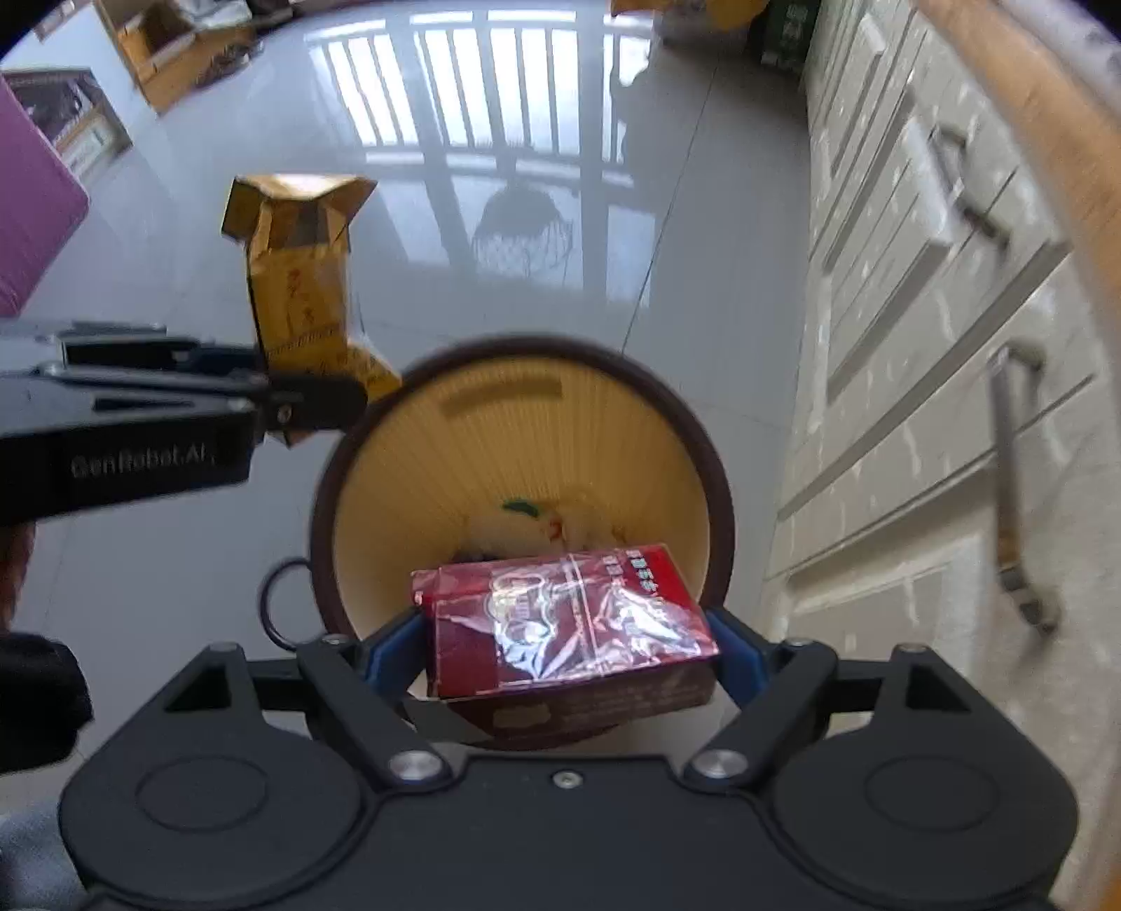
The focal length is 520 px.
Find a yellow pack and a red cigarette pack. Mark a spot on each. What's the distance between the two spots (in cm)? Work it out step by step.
Yellow pack: pixel (300, 272), depth: about 13.8 cm
Red cigarette pack: pixel (567, 624), depth: about 12.3 cm
Gap in the image plane: about 13.1 cm
Depth gap = 13.8 - 12.3 = 1.5 cm
Straight-line distance = sqrt(gap in the image plane^2 + depth gap^2) = sqrt(13.1^2 + 1.5^2) = 13.2 cm
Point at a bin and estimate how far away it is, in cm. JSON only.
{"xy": [694, 448], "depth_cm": 28.9}
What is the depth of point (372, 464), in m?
0.319
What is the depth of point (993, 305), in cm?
16.2
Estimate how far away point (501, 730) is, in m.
0.113
